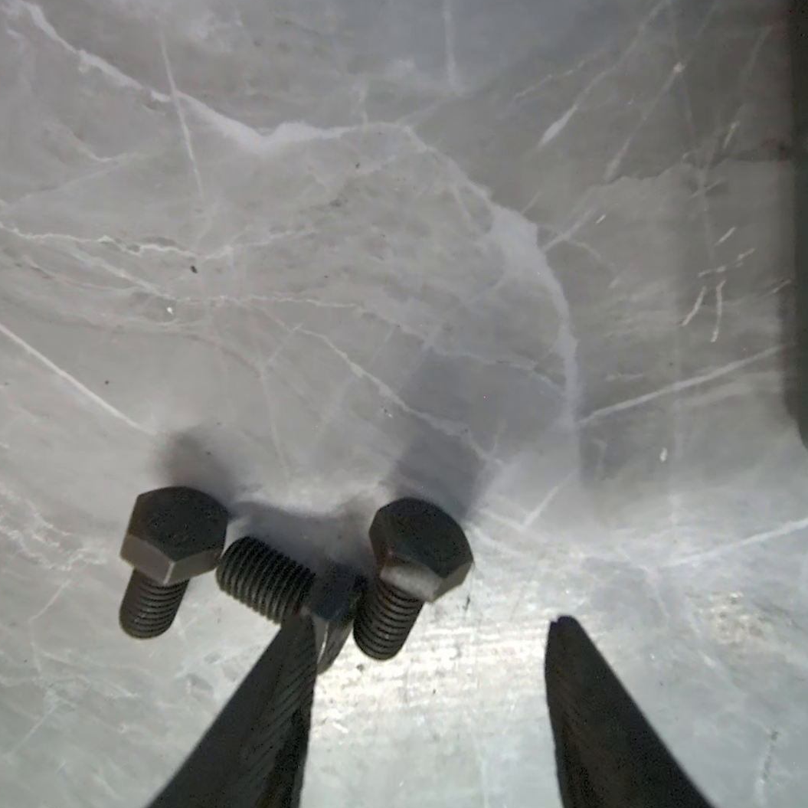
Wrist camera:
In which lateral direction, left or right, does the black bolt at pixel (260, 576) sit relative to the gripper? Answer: Left
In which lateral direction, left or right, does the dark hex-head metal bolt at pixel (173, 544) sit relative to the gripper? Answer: Left
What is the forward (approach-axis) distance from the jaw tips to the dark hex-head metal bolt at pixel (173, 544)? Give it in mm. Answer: Around 26 mm
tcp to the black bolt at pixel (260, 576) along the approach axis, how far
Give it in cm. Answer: Around 2.7 cm
